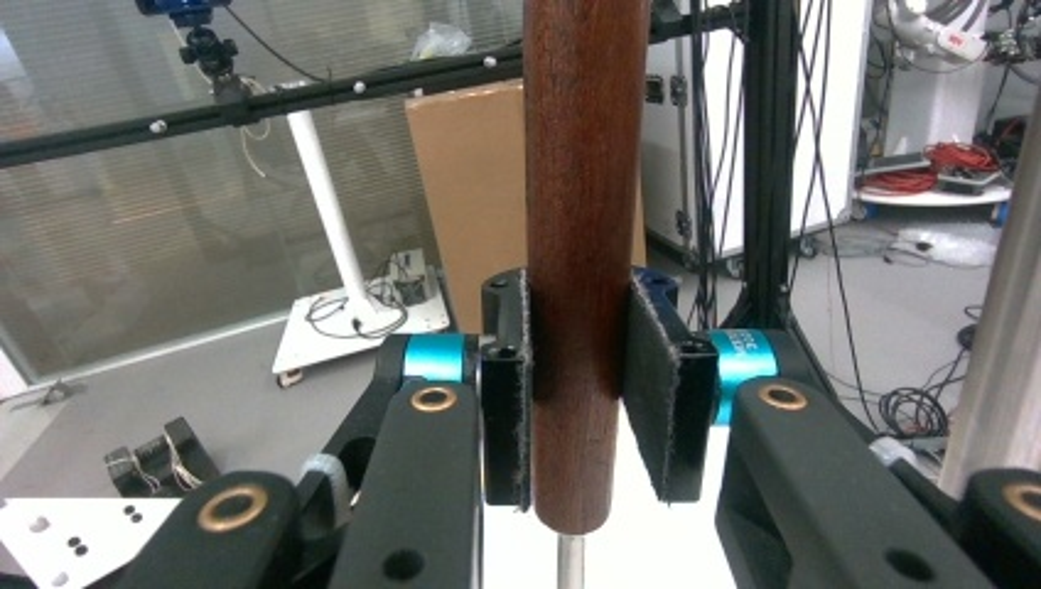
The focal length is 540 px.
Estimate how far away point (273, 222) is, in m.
2.32
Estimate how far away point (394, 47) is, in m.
2.07
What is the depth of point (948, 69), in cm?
224.9
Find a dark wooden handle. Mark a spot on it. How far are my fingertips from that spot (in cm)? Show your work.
Where the fingertips would meet: at (562, 325), depth ≈ 11.2 cm
Dark wooden handle: at (585, 246), depth ≈ 8.8 cm
Forward = object depth - fingertip depth = 8.8 - 11.2 = -2.4 cm
Right of the fingertips ≈ 0.2 cm
Down from the fingertips ≈ -1.4 cm
Distance = √(forward² + right² + down²) = √((-2.4)² + 0.2² + (-1.4)²) = 2.8 cm
